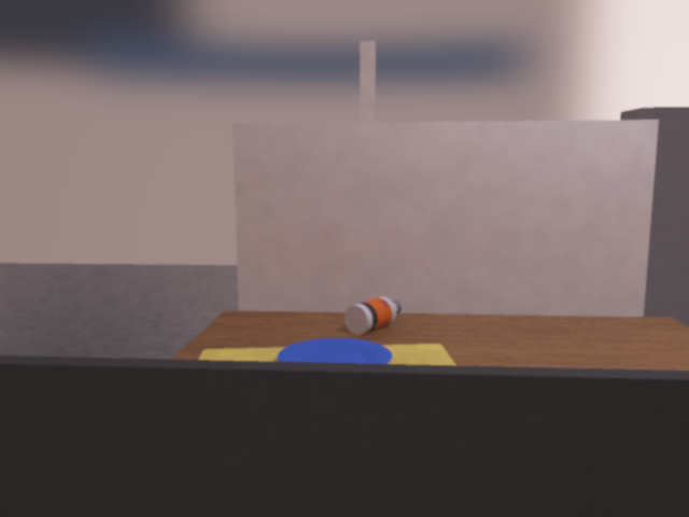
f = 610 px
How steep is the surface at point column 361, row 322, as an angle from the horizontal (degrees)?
90
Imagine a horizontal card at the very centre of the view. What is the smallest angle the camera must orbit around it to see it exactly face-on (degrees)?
81
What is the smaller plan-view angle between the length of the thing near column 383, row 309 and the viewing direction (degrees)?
39
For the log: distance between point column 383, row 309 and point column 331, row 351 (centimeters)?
18.0
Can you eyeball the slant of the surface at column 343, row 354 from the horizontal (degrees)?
2
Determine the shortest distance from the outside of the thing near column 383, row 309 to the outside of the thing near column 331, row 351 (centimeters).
6.5
